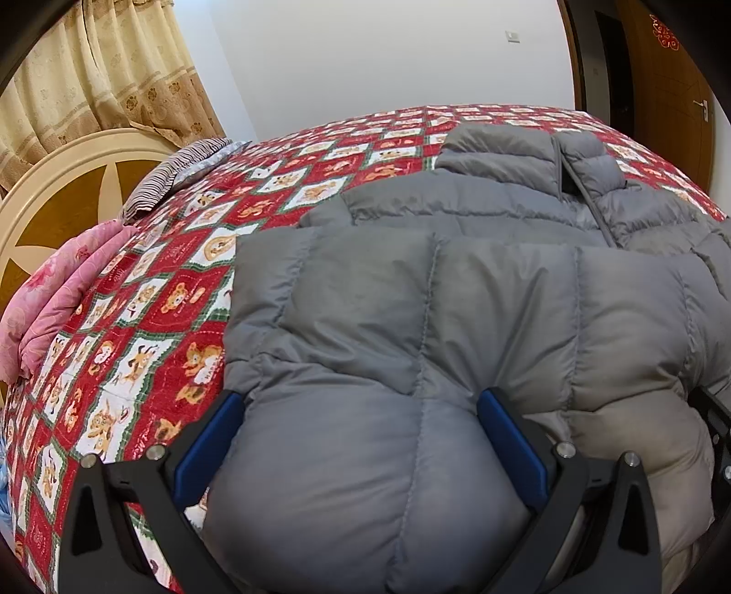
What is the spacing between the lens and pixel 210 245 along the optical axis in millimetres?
321

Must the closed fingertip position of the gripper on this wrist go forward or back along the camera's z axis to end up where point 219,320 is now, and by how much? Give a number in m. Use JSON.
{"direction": "forward", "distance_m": 0.072}

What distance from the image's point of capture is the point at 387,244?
0.399 ft

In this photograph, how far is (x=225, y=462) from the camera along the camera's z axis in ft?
0.262

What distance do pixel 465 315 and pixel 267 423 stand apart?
0.270ft

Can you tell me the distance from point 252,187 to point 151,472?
0.516m

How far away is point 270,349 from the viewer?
0.111 m

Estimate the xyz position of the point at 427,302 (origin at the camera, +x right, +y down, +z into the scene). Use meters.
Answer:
(0.028, -0.004, 0.109)

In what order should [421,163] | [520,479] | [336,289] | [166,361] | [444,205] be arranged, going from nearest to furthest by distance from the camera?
[520,479], [336,289], [444,205], [166,361], [421,163]

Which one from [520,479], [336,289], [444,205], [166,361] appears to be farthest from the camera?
[166,361]

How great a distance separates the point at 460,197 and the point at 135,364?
307mm

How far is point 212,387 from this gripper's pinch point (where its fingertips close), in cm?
9.8

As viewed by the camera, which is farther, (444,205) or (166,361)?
(166,361)

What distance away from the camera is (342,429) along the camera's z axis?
0.265 ft

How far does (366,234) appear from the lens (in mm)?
131

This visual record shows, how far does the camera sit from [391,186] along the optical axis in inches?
7.44

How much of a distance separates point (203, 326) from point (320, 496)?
0.185 m

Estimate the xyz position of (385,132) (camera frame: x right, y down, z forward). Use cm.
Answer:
(6.3, -40.1, 53.5)

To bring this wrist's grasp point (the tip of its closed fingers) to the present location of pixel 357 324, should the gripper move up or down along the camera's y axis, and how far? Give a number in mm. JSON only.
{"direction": "up", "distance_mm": 30}

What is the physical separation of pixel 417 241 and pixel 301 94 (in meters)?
2.131

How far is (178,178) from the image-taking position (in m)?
0.850

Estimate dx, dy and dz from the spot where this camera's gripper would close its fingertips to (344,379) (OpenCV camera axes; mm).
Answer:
(-4, -11, -33)

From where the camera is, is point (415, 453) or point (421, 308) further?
point (421, 308)

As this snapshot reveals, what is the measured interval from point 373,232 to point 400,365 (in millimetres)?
65

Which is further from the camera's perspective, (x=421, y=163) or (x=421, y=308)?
(x=421, y=163)

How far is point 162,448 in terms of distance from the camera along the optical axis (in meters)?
0.061

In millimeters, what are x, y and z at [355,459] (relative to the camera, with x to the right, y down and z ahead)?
(0, 42, 72)
